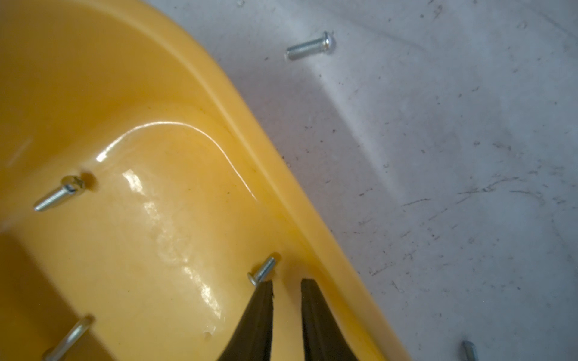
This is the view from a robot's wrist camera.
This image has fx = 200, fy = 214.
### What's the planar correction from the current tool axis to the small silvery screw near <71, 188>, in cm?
Shift 10.3 cm to the left and 4.0 cm up.

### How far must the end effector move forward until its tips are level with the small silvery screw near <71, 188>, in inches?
Roughly 0.8 in ahead of the tips.

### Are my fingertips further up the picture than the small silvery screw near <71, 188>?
No.

